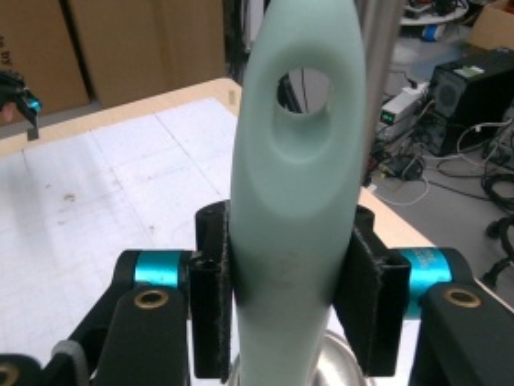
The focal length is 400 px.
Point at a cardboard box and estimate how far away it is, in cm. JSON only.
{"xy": [149, 41], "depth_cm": 206.5}
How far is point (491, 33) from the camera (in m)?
2.183
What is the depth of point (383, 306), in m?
0.078
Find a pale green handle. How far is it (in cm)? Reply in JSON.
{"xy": [297, 165], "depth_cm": 7.1}
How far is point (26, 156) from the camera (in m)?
0.711
